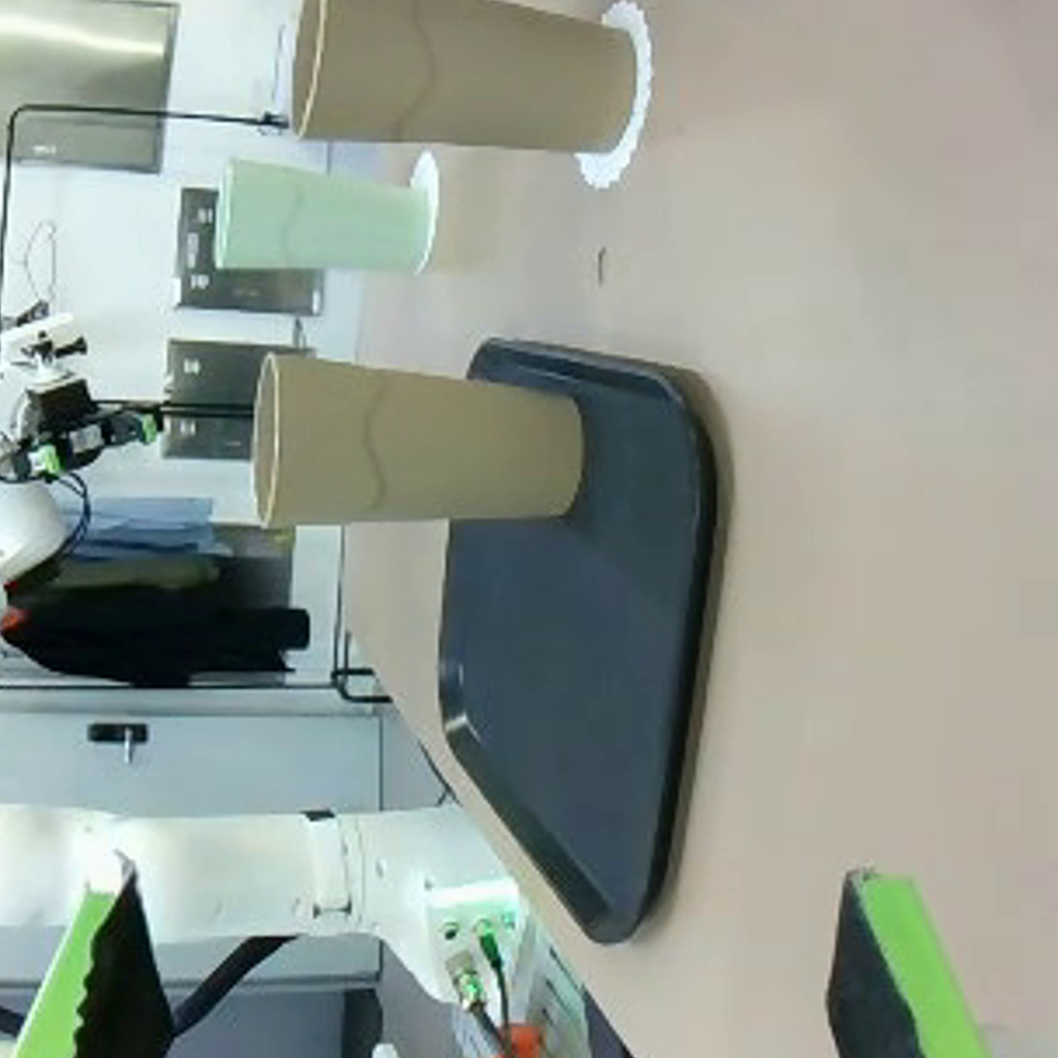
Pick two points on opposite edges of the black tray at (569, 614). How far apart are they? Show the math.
Actual size ≈ 26.2 cm
Edges: (543, 875), (602, 357)
Apparent size = √((602 − 543)² + (875 − 357)²) = 521 px
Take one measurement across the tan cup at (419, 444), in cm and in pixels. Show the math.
Actual size ≈ 7.0 cm
Edges: (419, 374), (419, 516)
Apparent size = 516 − 374 = 142 px
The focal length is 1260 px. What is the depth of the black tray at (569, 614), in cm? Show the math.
Depth = focal length × actual size ÷ apparent size = 1260 × 26.2 ÷ 521 = 63.4 cm
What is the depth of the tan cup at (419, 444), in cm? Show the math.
Depth = focal length × actual size ÷ apparent size = 1260 × 7.0 ÷ 142 = 62.1 cm
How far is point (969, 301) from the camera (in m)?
0.348
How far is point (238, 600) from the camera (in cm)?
443.2
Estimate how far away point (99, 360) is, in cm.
414.8
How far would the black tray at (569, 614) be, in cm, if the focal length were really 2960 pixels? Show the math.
Depth = focal length × actual size ÷ apparent size = 2960 × 26.2 ÷ 521 = 148.9 cm
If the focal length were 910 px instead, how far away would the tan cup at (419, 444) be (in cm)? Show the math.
Depth = focal length × actual size ÷ apparent size = 910 × 7.0 ÷ 142 = 44.9 cm
